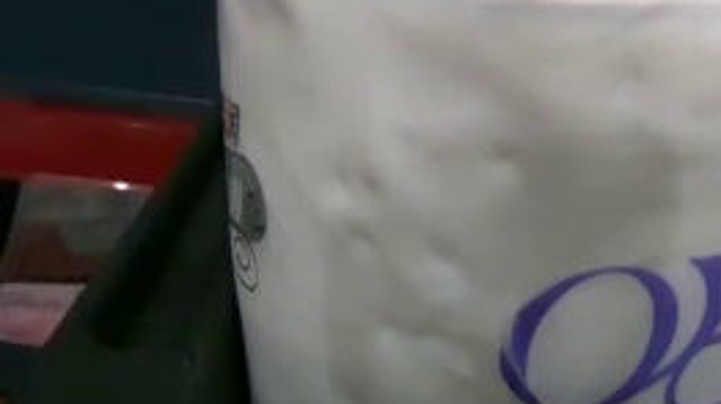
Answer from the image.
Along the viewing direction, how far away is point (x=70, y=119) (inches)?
Depth: 16.0 inches.
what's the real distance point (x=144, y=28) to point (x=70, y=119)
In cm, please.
Around 5.5 centimeters.
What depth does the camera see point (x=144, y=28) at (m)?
Estimated at 0.426 meters.
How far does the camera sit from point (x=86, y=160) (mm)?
About 419 millimeters.
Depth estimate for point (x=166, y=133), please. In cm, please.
Roughly 40.3 centimeters.
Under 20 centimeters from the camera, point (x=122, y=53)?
No.
